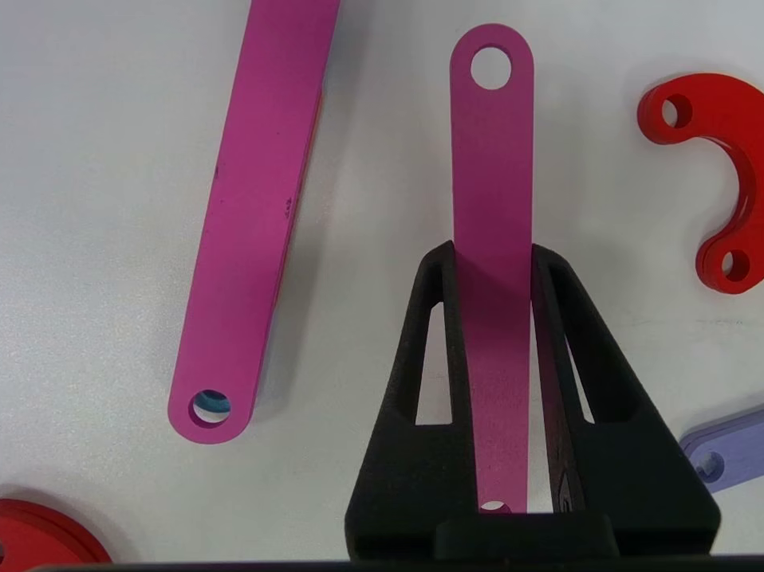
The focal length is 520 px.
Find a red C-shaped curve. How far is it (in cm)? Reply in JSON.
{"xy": [729, 114], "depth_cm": 15.4}
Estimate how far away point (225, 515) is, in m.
0.14
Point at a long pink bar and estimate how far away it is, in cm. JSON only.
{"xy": [289, 26], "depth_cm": 12.5}
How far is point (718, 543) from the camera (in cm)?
17.2
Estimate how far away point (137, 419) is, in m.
0.14
